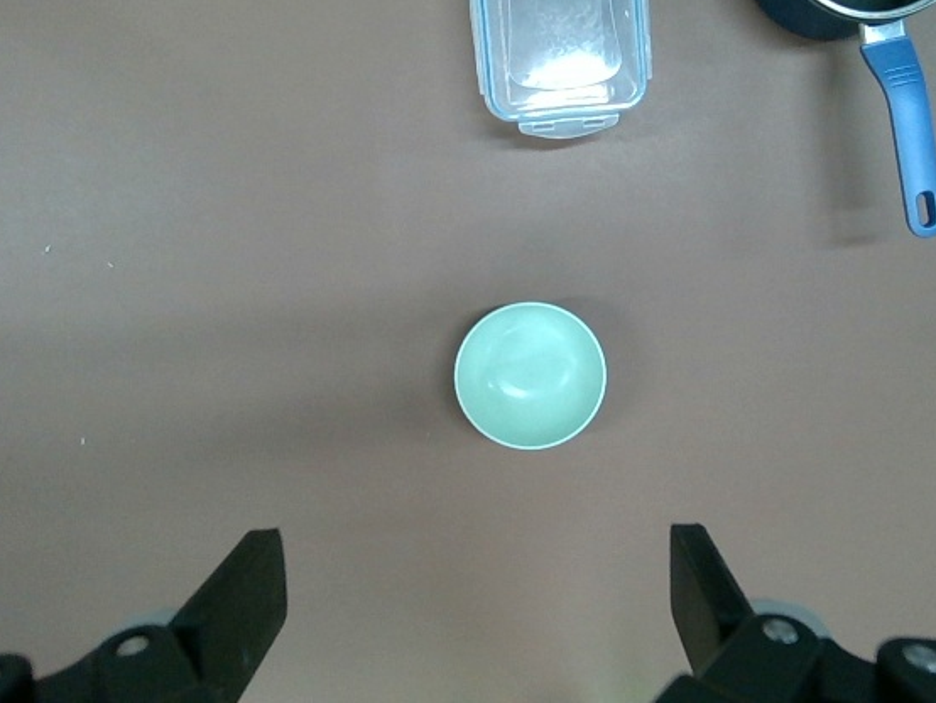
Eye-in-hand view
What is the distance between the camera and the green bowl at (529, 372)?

About 24.3 inches.

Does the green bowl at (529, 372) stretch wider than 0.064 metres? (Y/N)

Y.

